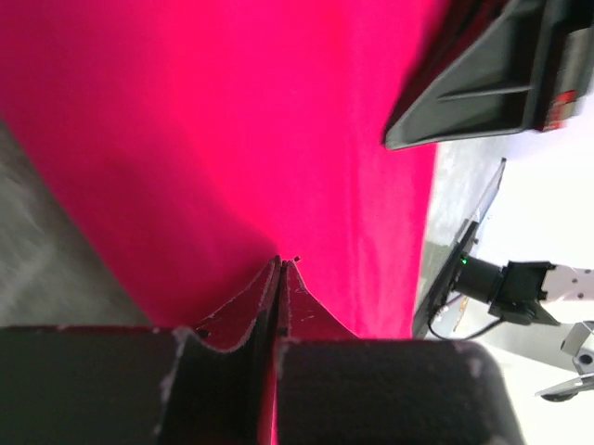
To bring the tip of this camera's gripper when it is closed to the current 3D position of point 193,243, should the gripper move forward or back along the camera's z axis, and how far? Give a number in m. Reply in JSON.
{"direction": "back", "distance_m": 0.031}

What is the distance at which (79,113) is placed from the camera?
0.08 meters

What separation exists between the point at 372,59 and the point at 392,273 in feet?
0.59

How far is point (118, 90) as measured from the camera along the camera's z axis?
0.277 feet

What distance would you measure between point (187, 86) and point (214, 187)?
0.03 m

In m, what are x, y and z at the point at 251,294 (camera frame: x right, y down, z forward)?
(-0.013, 0.020, 0.103)

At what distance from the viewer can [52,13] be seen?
0.07 metres

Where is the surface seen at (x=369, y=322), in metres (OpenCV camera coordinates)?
(0.059, 0.078, 0.290)

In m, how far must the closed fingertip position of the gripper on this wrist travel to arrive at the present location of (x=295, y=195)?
0.03

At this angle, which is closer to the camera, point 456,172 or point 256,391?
point 256,391

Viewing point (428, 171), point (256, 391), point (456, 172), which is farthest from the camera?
point (456, 172)

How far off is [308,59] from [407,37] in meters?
0.08

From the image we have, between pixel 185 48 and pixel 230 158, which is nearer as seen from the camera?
pixel 185 48

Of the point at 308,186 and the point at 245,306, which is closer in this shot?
the point at 245,306

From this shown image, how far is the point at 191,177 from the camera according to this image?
0.358 ft

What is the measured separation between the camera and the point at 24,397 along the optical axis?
1.19 inches

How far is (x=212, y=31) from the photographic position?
0.10 meters

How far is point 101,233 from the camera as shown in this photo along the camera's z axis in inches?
3.64

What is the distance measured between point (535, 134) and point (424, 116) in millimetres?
609

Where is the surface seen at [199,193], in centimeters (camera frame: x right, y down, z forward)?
(-3.0, -1.0, 11.3)

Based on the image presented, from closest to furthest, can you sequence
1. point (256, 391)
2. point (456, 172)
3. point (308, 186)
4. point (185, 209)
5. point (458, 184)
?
point (256, 391), point (185, 209), point (308, 186), point (456, 172), point (458, 184)

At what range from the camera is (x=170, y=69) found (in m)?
0.09

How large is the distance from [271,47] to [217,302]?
92mm

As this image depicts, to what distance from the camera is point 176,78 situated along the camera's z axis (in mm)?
95

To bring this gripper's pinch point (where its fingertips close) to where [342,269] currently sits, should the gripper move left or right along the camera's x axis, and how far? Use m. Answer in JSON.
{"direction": "right", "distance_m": 0.033}

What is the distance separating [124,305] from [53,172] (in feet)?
0.15

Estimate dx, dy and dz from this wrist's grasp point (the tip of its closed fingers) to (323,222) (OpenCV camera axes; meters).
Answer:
(0.020, -0.019, 0.031)
